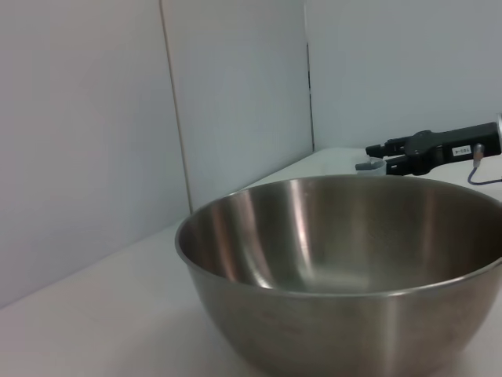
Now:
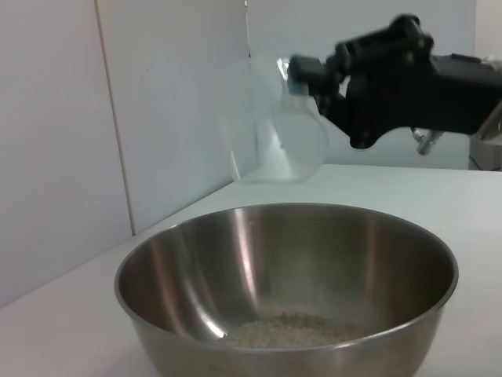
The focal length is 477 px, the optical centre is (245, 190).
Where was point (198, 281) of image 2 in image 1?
[253, 247]
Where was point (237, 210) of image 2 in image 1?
[292, 181]
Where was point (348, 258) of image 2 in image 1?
[405, 227]
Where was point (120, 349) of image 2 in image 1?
[180, 310]
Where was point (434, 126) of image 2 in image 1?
moved
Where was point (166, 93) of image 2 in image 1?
[223, 72]
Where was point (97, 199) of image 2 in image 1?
[158, 175]
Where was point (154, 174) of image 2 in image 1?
[212, 153]
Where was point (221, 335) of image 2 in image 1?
hidden
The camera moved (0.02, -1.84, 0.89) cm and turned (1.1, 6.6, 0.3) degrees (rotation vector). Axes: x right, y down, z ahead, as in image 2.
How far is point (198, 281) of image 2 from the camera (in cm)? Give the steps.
Match in image 1: (253, 247)
Lens distortion: small
With the camera's turn undone = (253, 247) rotated by (-1.1, -6.6, -0.3) degrees = (198, 257)
Disparity in y = 257 - 281 = -24 px
Pixels from centre = 257 - 190 = 67 px
Depth = (focal length × move down - pixels from centre × move ahead) / disparity = (477 × (-1.84) - 67 × 0.89) / (-24) = (-877.68 - 59.63) / (-24) = -937.31 / (-24) = 39.1 cm
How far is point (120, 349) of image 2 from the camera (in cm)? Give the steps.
Match in image 1: (180, 310)
Lens distortion: small
With the camera's turn undone = (180, 310) rotated by (-1.1, -6.6, -0.3) degrees = (123, 323)
Disparity in y = 323 - 349 = -26 px
Pixels from centre = 323 - 190 = 133 px
Depth = (focal length × move down - pixels from centre × move ahead) / disparity = (477 × (-1.84) - 133 × 0.89) / (-26) = (-877.68 - 118.37) / (-26) = -996.05 / (-26) = 38.3 cm
